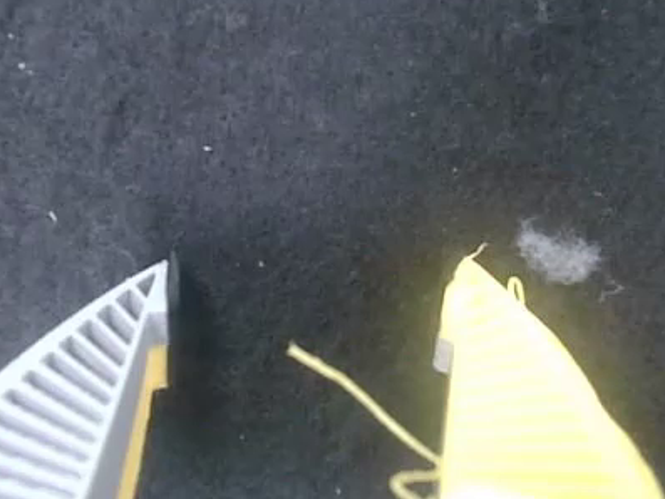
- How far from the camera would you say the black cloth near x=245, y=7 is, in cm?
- 11.5 centimetres.
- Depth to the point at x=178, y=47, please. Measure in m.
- 0.114 metres.
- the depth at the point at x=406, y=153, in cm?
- 12.2 centimetres.
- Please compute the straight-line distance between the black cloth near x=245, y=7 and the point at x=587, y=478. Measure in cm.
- 7.9 centimetres.
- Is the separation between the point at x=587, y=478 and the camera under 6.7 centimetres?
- No.
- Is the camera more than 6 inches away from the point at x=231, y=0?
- No.
